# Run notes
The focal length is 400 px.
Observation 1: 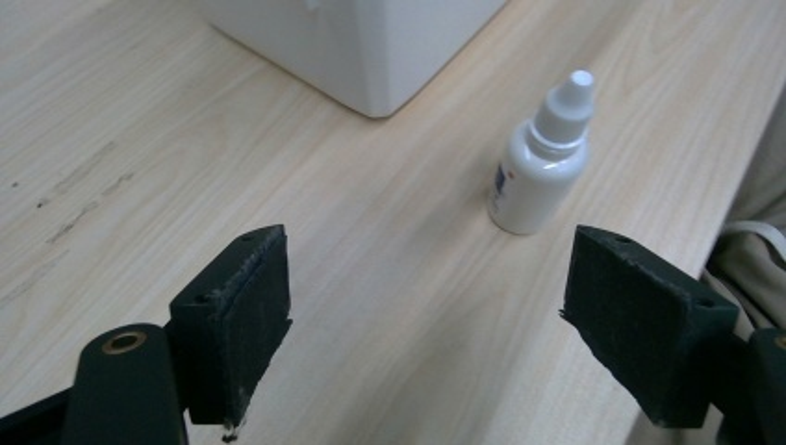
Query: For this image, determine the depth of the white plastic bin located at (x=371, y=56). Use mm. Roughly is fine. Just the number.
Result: 178
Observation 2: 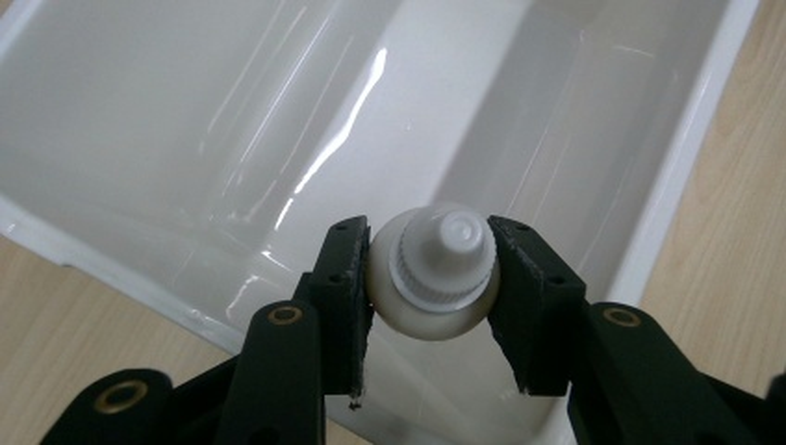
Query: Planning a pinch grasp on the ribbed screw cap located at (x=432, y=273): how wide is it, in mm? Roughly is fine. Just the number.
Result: 21
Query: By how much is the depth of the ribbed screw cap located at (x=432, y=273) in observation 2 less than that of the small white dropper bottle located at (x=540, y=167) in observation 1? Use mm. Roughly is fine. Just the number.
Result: 69
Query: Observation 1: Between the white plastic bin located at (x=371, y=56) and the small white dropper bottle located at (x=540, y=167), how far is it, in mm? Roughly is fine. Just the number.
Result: 88
